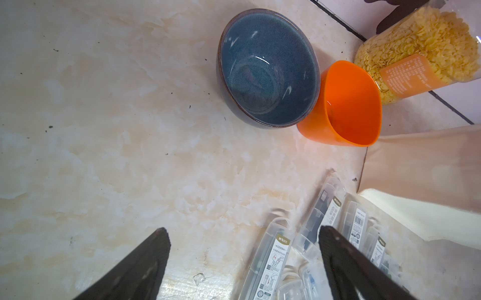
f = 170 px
- gripper lateral delta to the blue-grey ceramic bowl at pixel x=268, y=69: 40mm right
- the blue-grey ceramic bowl depth value: 262mm
